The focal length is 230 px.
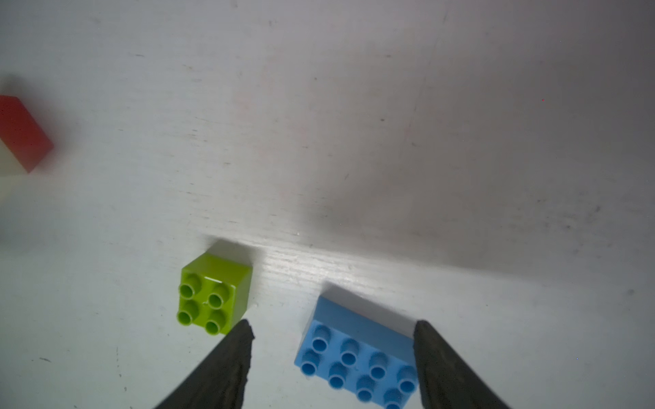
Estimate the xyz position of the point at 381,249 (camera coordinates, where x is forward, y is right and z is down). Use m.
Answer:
(0.127, 0.030, 0.024)

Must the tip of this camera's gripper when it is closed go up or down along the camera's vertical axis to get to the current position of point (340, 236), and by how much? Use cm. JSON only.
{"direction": "up", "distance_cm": 3.4}

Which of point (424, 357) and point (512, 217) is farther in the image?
point (512, 217)

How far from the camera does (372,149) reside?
0.115 m

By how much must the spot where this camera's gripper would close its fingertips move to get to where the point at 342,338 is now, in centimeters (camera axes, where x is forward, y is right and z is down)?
(2.6, 0.7, 1.6)

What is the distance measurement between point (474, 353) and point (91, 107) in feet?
0.829

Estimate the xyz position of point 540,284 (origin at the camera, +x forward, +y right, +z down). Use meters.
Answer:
(0.120, 0.112, 0.039)

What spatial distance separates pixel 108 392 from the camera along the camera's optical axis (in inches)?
7.17

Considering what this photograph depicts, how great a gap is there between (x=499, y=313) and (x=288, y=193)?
13.2 cm

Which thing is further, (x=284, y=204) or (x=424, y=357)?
(x=284, y=204)

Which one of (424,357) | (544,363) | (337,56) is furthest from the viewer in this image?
(544,363)

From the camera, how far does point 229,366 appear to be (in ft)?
0.253

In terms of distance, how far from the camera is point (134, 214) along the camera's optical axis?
5.47 inches

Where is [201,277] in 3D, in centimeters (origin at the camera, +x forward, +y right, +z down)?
(12.2, -6.7, 3.7)

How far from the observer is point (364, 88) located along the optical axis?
109mm

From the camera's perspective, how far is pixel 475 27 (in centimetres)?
10.0

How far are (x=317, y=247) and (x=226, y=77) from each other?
95 mm

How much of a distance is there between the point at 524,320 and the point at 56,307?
30.7 cm

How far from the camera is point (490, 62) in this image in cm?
10.2

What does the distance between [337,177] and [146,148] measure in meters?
0.108

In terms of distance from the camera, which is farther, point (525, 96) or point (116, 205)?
point (116, 205)

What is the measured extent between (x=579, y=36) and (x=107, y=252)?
0.272 m

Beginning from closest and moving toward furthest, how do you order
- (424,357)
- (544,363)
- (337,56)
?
(424,357)
(337,56)
(544,363)

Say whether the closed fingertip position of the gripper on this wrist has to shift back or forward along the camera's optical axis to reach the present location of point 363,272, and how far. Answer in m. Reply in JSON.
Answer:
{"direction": "forward", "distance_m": 0.036}

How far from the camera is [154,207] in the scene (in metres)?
0.136

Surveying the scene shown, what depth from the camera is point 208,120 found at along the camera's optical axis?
0.395 ft

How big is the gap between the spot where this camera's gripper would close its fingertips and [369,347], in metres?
0.039
